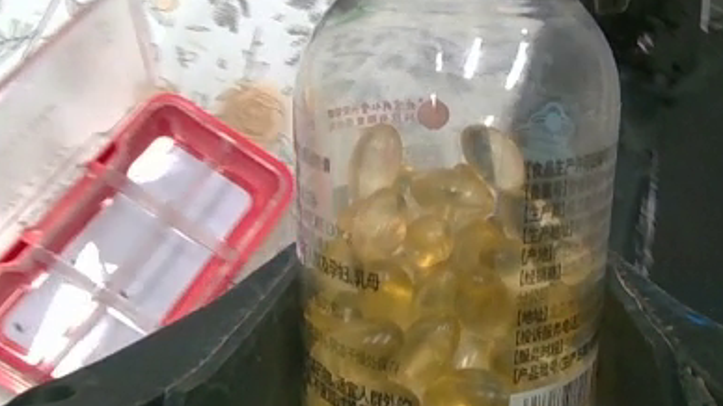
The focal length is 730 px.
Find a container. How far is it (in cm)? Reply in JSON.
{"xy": [457, 97], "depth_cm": 9.6}
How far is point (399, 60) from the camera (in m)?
0.097
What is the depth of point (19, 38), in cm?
28.3
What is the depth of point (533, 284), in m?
0.102
